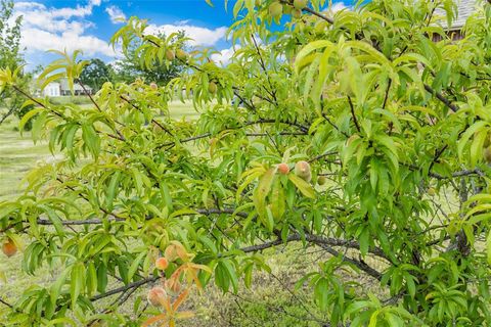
i need the depth for the tree branch seen at [126, 287]
Options: 2.60 meters | 1.47 meters
Answer: 2.60 meters
